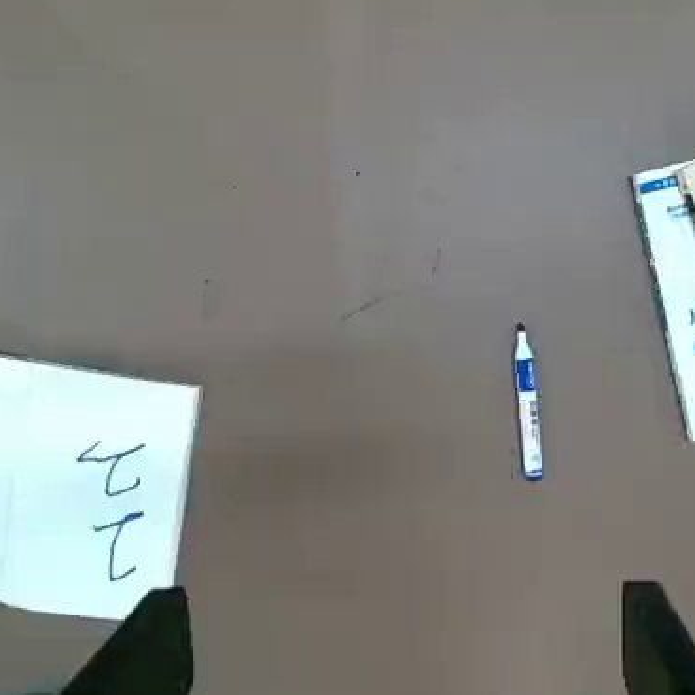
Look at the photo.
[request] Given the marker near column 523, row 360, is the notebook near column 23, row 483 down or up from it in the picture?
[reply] Down.
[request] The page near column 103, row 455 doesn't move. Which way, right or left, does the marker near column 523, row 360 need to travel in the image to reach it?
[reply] Left.
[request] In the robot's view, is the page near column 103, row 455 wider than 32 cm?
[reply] No.
